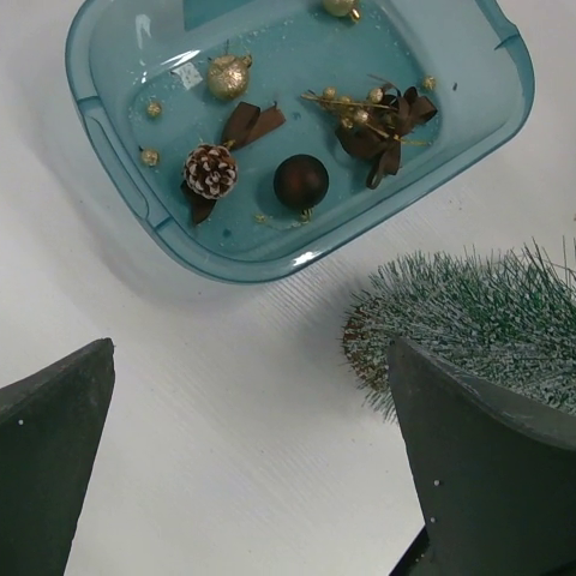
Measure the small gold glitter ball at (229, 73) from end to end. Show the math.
Physical size: about 3.7 cm
Endpoints: (229, 55), (229, 100)
Size in the image = 100 - 55 = 45 px
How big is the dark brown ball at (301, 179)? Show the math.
Physical size: about 4.5 cm
Endpoints: (301, 155), (301, 210)
Size in the image = 210 - 155 = 55 px
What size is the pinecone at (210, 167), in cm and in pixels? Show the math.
Physical size: about 4.2 cm
Endpoints: (210, 145), (210, 198)
Size in the image = 198 - 145 = 53 px
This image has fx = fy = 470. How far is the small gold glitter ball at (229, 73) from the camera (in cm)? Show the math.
Depth = focal length * physical size / size in the image = 470 * 3.7 / 45 = 38.6 cm
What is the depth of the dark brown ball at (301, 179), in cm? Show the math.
Depth = focal length * physical size / size in the image = 470 * 4.5 / 55 = 38.5 cm
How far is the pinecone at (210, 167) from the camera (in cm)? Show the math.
Depth = focal length * physical size / size in the image = 470 * 4.2 / 53 = 37.2 cm
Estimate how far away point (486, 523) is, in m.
0.09
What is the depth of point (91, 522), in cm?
35.3
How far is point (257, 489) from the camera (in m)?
0.38
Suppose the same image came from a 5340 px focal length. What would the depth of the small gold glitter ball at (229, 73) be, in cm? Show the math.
Depth = focal length * physical size / size in the image = 5340 * 3.7 / 45 = 439.1 cm
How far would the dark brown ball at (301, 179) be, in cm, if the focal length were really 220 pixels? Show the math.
Depth = focal length * physical size / size in the image = 220 * 4.5 / 55 = 18.0 cm
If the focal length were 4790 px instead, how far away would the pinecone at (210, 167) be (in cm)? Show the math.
Depth = focal length * physical size / size in the image = 4790 * 4.2 / 53 = 379.6 cm
